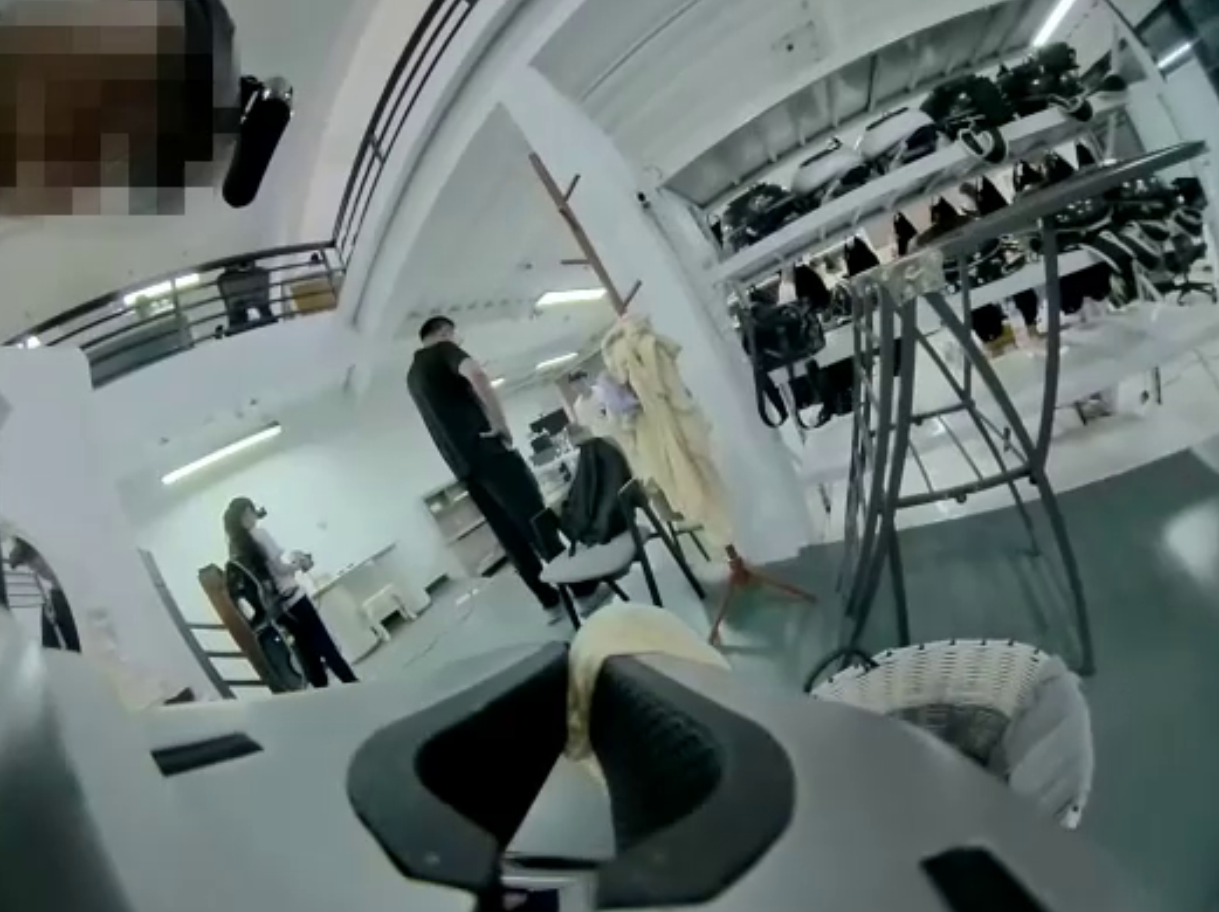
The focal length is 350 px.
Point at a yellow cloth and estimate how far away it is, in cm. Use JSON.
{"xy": [670, 454], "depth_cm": 95.1}
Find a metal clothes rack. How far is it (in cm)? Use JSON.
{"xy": [887, 342], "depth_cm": 37.9}
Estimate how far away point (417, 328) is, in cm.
319.0
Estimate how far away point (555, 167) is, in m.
1.145
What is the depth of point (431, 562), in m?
3.765
